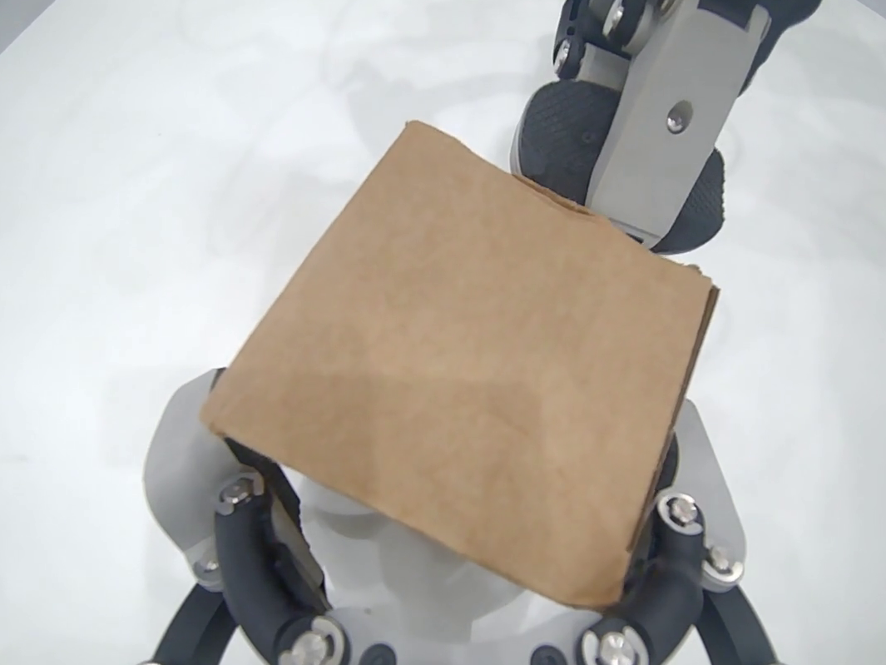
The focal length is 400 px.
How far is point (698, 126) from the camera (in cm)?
7.9
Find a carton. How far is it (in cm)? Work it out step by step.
Position in the image: (467, 354)
Endpoints: (299, 267), (662, 449)
Span in pixels = sqrt((662 - 299)^2 + (449 - 267)^2) = 406 px
Physical span ≈ 8.1 cm
Depth = focal length * physical span / span in pixels = 400 * 8.1 / 406 = 8.0 cm
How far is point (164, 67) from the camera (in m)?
0.179
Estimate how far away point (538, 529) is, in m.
0.071
